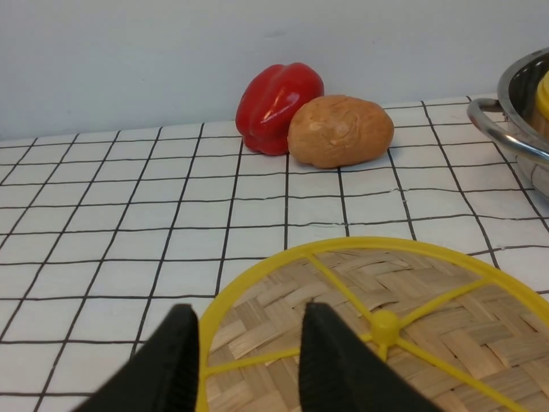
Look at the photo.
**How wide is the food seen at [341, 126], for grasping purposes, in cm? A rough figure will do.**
approximately 6 cm

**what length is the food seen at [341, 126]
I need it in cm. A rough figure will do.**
approximately 9 cm

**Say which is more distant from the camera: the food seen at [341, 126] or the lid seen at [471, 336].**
the food

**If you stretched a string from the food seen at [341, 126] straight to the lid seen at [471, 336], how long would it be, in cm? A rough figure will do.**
approximately 20 cm

